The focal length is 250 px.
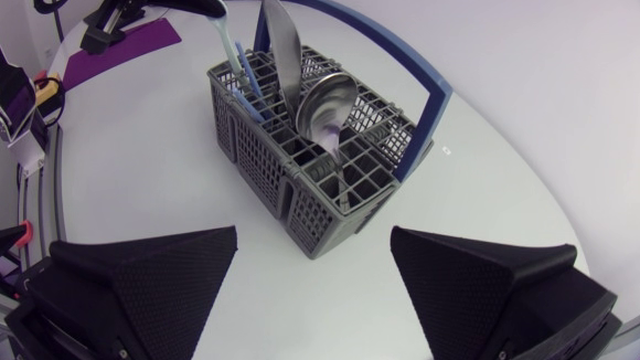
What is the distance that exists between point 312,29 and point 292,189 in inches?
23.71

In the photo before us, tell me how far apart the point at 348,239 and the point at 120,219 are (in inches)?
11.38

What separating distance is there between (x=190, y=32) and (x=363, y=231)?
2.100 ft

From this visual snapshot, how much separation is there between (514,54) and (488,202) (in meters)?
0.392

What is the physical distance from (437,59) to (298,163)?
2.056 feet

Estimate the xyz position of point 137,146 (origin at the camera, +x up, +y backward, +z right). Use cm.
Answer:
(4.7, -30.1, -27.3)

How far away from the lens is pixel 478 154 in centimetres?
45.9

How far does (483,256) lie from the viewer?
0.050 meters

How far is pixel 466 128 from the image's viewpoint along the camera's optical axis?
50.3cm

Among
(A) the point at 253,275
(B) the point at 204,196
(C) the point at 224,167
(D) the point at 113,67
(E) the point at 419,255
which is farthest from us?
(D) the point at 113,67

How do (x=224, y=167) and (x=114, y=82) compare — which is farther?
(x=114, y=82)

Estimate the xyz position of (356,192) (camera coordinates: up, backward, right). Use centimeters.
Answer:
(-1.0, -19.4, 2.9)

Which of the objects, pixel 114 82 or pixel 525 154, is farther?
pixel 525 154

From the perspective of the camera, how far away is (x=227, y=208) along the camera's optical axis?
0.937ft

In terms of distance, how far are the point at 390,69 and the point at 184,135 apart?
501mm

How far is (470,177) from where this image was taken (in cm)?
41.1

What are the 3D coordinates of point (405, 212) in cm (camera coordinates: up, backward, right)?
(-4.6, -33.6, 12.0)

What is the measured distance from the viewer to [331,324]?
9.24 inches

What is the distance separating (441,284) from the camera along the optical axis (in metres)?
0.066

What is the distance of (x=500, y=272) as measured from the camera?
0.043 m

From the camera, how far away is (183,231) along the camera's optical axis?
0.255m

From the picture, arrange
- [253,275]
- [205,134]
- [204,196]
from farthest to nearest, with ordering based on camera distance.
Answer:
1. [205,134]
2. [204,196]
3. [253,275]
